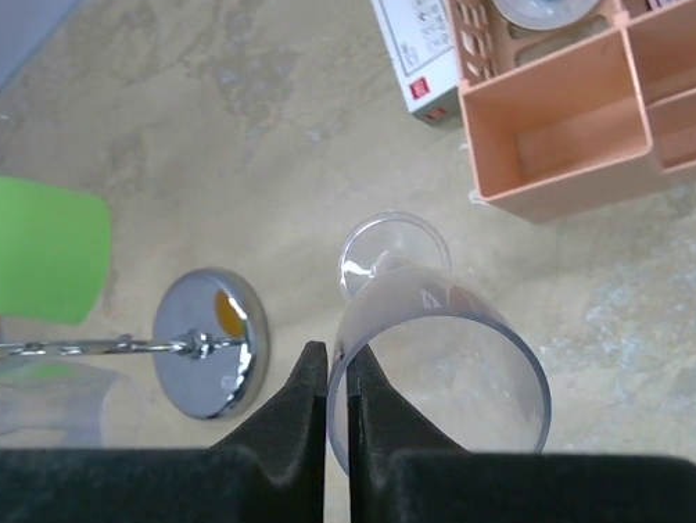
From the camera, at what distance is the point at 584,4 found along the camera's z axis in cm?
34.2

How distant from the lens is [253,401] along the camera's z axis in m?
0.491

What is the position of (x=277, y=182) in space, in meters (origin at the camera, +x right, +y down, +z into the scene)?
(-0.063, -0.070, 0.495)

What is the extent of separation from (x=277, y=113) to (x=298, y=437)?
454 millimetres

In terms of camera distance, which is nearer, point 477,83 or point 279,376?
point 477,83

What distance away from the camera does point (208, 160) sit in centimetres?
55.2

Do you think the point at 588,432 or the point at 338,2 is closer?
the point at 588,432

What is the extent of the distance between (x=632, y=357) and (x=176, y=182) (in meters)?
0.456

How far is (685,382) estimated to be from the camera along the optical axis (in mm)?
304

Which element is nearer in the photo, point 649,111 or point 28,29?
point 649,111

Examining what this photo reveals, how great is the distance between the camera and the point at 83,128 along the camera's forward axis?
693 mm

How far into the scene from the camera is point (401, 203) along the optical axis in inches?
16.56

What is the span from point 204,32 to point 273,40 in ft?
0.340

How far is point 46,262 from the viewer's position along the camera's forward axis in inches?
11.49

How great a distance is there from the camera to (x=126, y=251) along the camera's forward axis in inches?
24.43

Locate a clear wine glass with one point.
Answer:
(440,348)

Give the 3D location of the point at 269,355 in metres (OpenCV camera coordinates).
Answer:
(-0.070, 0.085, 0.484)

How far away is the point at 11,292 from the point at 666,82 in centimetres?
38.4
